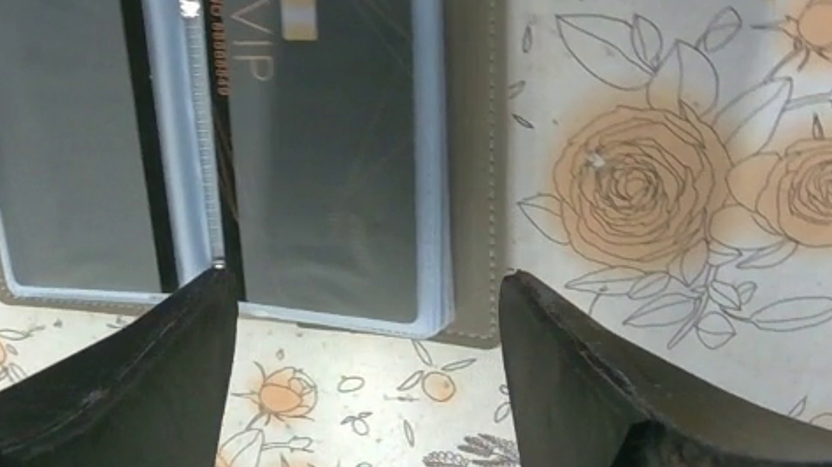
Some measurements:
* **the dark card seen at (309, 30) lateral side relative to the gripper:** Left
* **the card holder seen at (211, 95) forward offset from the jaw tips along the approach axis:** 0.06 m
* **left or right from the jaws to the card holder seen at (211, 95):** Left
